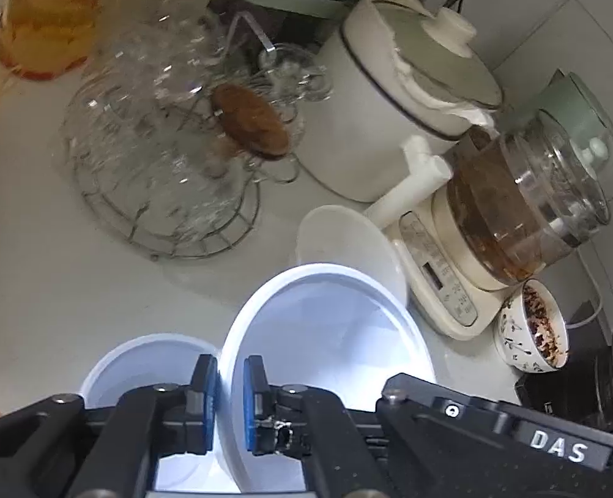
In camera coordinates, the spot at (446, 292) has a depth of 46.8 centimeters.
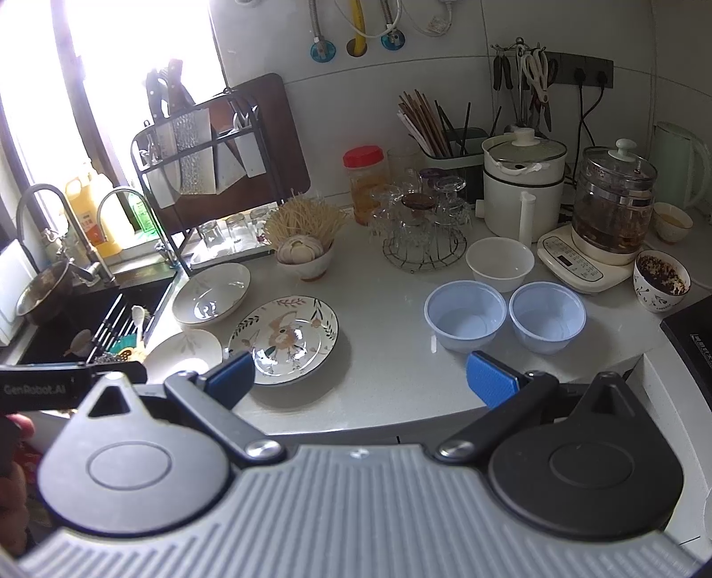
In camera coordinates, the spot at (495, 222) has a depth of 62.9 centimeters.
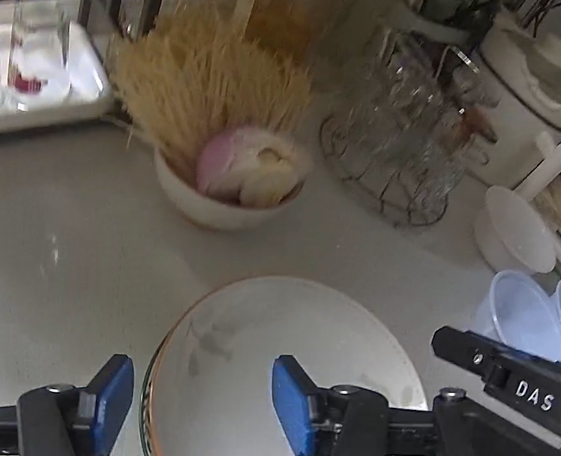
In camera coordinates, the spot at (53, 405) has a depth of 8.6 centimeters.
